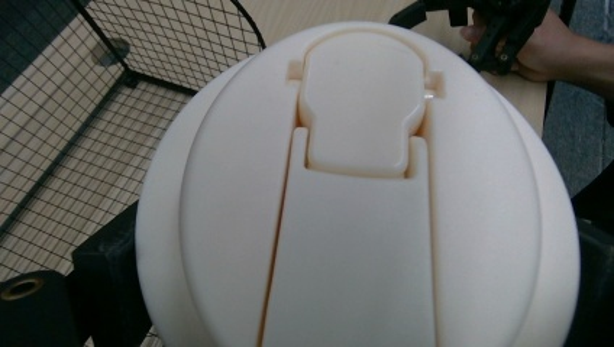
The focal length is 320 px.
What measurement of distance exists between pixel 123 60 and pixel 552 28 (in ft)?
1.58

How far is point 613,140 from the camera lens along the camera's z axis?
96.5cm

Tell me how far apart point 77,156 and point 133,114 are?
0.244 ft

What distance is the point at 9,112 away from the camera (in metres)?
0.37

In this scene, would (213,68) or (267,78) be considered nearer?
(267,78)

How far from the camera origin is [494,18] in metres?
0.28

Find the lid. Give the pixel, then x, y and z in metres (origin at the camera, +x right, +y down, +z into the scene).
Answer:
[362,195], at (0.010, 0.004, 0.059)

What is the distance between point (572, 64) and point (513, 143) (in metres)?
0.35

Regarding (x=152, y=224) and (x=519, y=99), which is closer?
(x=152, y=224)

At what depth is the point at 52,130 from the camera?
0.36m

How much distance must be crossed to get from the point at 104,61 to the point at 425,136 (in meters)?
0.46

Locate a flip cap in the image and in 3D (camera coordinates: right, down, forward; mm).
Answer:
(362, 109), at (12, -14, 67)

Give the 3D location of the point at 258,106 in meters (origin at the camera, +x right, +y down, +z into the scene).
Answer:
(-0.011, -0.015, 0.070)

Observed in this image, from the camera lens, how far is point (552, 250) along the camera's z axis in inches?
2.46

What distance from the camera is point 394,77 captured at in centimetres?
7.0

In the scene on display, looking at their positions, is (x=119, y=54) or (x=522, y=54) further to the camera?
(x=119, y=54)

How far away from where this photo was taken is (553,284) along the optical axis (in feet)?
0.20

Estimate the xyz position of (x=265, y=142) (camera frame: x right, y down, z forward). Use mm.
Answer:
(-9, -7, 66)

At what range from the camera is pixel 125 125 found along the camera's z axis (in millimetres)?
357
